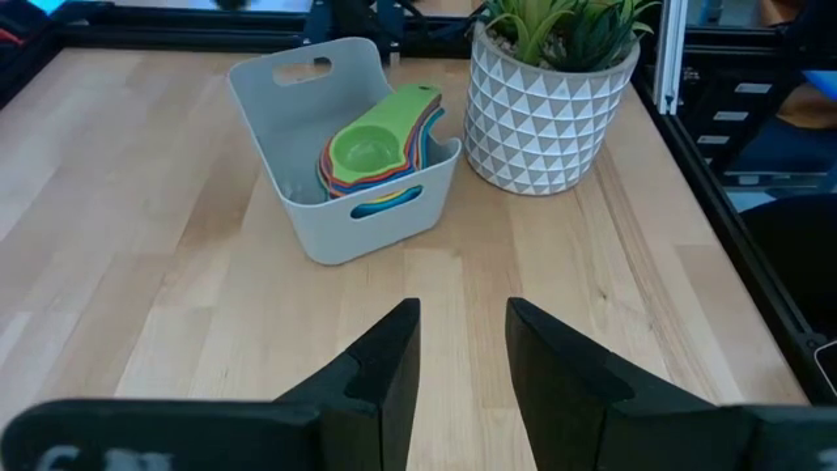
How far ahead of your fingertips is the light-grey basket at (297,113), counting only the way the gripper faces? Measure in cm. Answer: It's 33.7 cm.
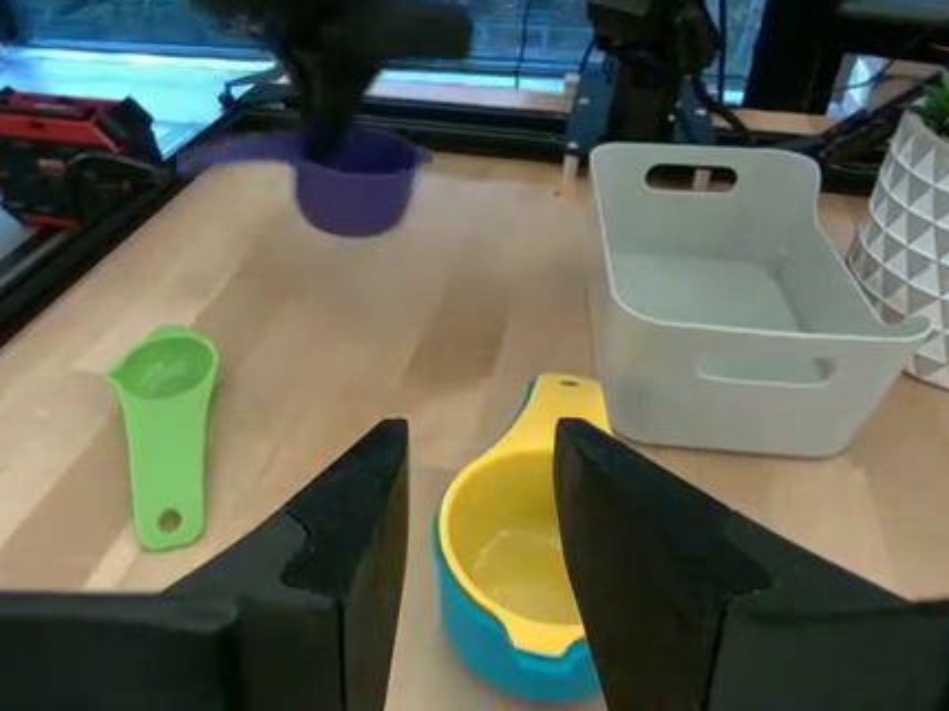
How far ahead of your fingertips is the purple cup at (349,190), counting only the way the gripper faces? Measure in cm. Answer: It's 32.4 cm.
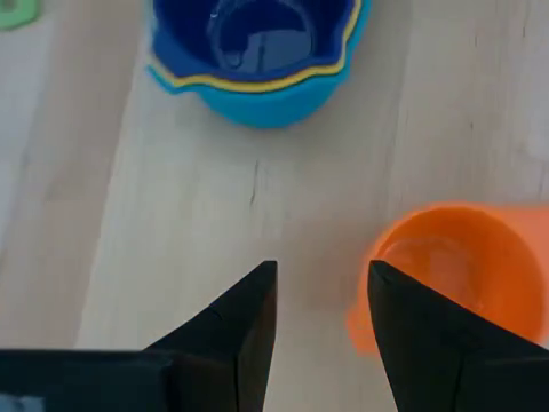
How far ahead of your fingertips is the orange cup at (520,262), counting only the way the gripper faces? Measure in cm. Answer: It's 3.2 cm.
